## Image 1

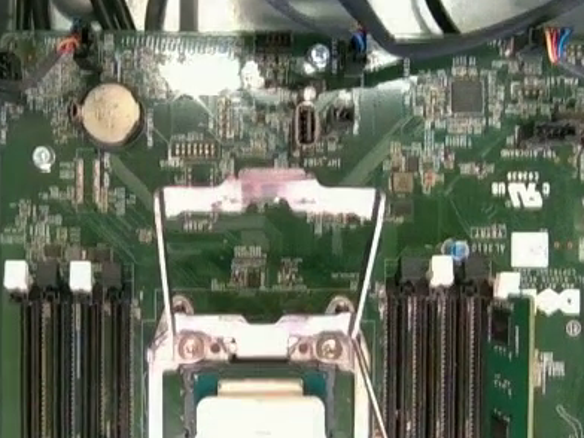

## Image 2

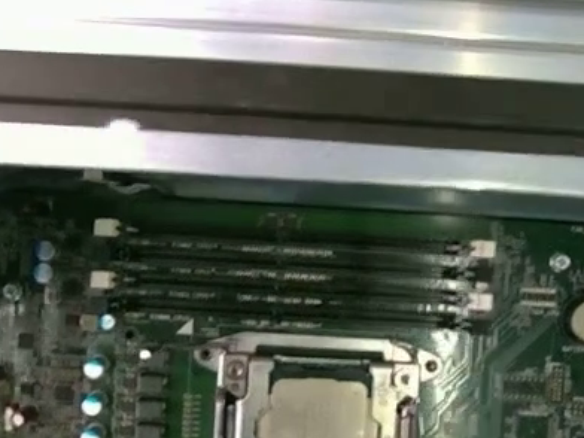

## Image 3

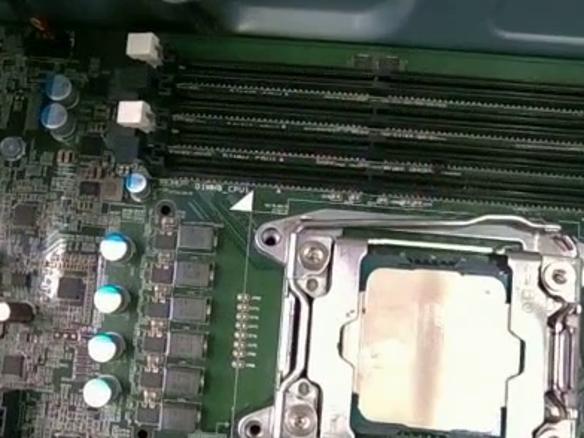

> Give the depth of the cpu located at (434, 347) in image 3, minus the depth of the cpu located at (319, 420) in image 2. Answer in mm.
-72
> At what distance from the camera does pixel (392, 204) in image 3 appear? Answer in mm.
180
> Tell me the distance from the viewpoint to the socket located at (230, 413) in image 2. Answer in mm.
239
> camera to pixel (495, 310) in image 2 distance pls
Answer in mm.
258
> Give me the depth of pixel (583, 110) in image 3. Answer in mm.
189
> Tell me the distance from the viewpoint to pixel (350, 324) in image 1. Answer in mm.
205
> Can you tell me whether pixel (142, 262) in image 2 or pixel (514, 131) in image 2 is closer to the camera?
pixel (514, 131) in image 2
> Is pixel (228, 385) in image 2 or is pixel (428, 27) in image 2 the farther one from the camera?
pixel (428, 27) in image 2
